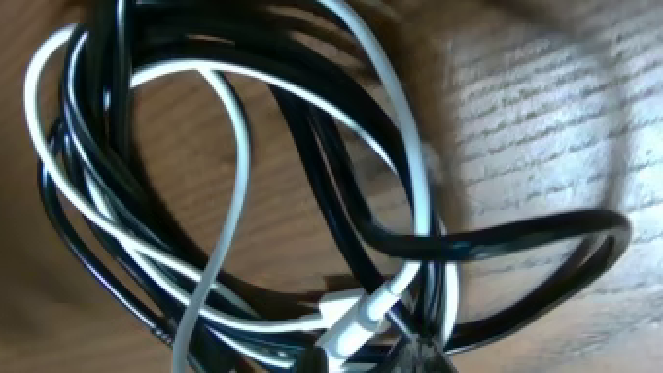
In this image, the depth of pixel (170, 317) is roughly 19.1 centimetres.
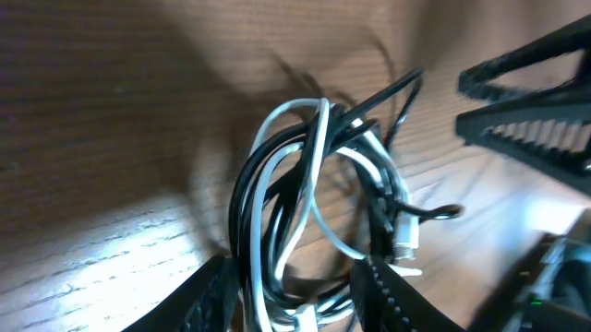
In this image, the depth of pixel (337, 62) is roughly 15.9 centimetres.
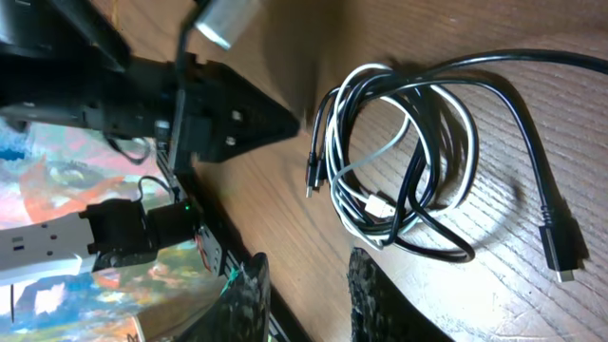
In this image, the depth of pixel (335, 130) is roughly 23.3 centimetres.
